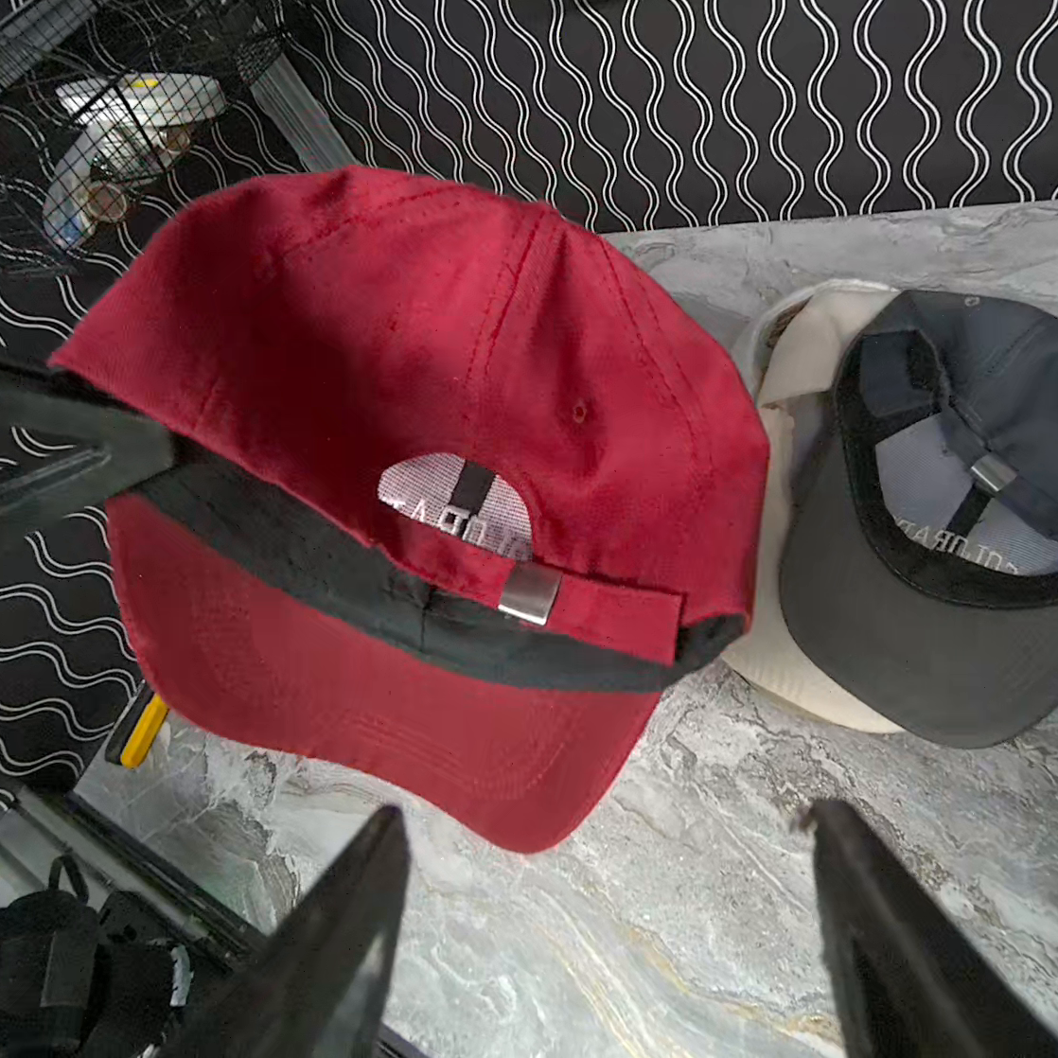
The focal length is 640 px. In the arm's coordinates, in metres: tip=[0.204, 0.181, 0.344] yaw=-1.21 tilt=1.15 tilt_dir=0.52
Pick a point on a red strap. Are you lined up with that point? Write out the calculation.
Red strap: at (612, 612)
Going straight down, the gripper lands at: (828, 959)
Error right in the picture ≈ -0.034 m
Error up in the picture ≈ 0.079 m
Picture right, in the arm's axes = (cos(yaw), sin(yaw)) = (cos(-1.21), sin(-1.21)) = (0.353, -0.936)
Picture up, in the arm's axes = (-sin(yaw), cos(yaw)) = (0.936, 0.353)
Move = error right × picture right + error up × picture up = -0.034 × (0.353, -0.936) + 0.079 × (0.936, 0.353) = (0.062, 0.060) m
New position = tip + move = (0.204, 0.181) + (0.062, 0.060) = (0.266, 0.241) m
Length of the move = √(0.062² + 0.060²) = 0.086 m
Lined up (within 0.02 m)? 0.086 ≥ 0.02, so no
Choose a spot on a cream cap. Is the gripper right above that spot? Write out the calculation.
Cream cap: at (801, 343)
Going straight down, the gripper lands at: (828, 959)
Error right in the picture ≈ 0.051 m (measured parallel to the ground, though from here the point appears left of the landing spot)
Error up in the picture ≈ 0.302 m
Picture right, in the arm's axes = (cos(yaw), sin(yaw)) = (cos(-1.21), sin(-1.21)) = (0.353, -0.936)
Picture up, in the arm's axes = (-sin(yaw), cos(yaw)) = (0.936, 0.353)
Move = error right × picture right + error up × picture up = 0.051 × (0.353, -0.936) + 0.302 × (0.936, 0.353) = (0.301, 0.059) m
New position = tip + move = (0.204, 0.181) + (0.301, 0.059) = (0.505, 0.240) m
Length of the move = √(0.301² + 0.059²) = 0.307 m
Lined up (within 0.02 m)? 0.307 ≥ 0.02, so no
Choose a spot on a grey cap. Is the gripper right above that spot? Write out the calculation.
Grey cap: at (1016, 473)
Going straight down, the gripper lands at: (828, 959)
Error right in the picture ≈ 0.159 m
Error up in the picture ≈ 0.222 m
Picture right, in the arm's axes = (cos(yaw), sin(yaw)) = (cos(-1.21), sin(-1.21)) = (0.353, -0.936)
Picture up, in the arm's axes = (-sin(yaw), cos(yaw)) = (0.936, 0.353)
Move = error right × picture right + error up × picture up = 0.159 × (0.353, -0.936) + 0.222 × (0.936, 0.353) = (0.264, -0.070) m
New position = tip + move = (0.204, 0.181) + (0.264, -0.070) = (0.468, 0.111) m
Length of the move = √(0.264² + (-0.070)²) = 0.273 m
Lined up (within 0.02 m)? 0.273 ≥ 0.02, so no
